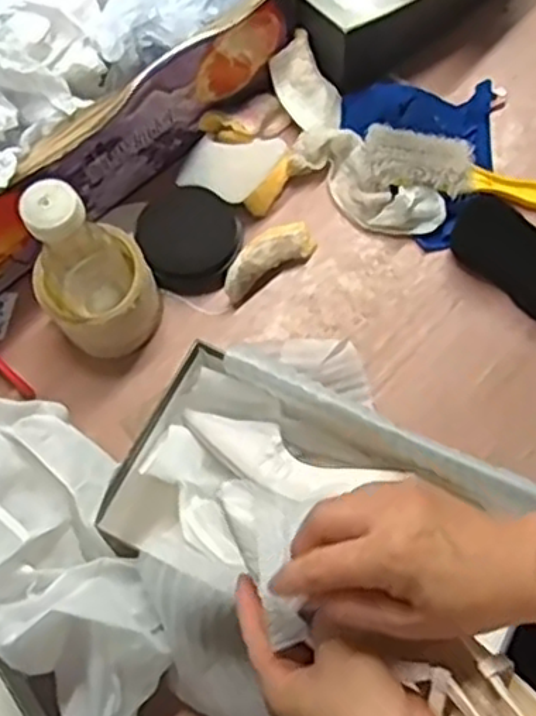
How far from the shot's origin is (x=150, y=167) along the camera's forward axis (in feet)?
2.471

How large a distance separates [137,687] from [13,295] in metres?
0.351

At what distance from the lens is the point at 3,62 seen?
603 millimetres

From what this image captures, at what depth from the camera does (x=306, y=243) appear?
0.727 m

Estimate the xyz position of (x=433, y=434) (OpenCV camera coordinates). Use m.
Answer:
(0.141, 0.063, 0.677)

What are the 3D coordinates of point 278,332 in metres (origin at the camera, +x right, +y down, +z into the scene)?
(0.012, -0.023, 0.720)

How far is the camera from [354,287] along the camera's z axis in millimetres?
727

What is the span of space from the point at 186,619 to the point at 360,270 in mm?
336

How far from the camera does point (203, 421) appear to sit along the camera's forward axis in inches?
25.06

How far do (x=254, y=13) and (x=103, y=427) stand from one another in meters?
0.372

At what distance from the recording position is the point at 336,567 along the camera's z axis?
0.395 metres

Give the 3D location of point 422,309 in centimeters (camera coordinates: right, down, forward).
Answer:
(14.0, -4.4, 72.1)

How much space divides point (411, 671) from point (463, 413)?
29.7 cm

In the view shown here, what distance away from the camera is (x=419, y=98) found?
0.758m

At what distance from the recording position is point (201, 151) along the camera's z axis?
74.5 cm

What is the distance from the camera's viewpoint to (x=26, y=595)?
0.579 metres
